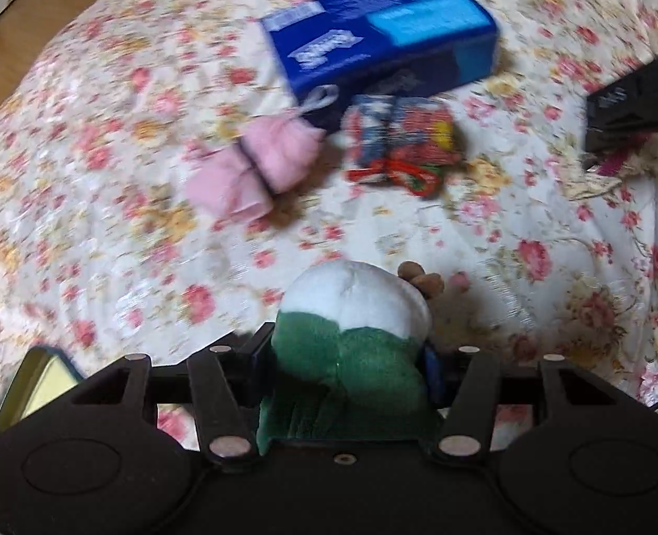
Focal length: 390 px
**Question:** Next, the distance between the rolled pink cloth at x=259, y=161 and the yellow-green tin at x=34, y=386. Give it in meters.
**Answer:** Approx. 0.351 meters.

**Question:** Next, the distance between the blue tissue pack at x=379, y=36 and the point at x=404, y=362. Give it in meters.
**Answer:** Approx. 0.203 meters.

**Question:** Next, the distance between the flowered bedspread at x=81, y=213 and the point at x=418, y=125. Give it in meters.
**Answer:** Approx. 0.271 meters.

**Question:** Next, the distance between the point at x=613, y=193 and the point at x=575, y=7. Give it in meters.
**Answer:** Approx. 0.232 meters.

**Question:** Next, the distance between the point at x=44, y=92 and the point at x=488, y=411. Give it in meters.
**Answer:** Approx. 0.523 meters.

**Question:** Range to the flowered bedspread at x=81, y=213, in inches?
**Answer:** Approx. 11.0 inches.

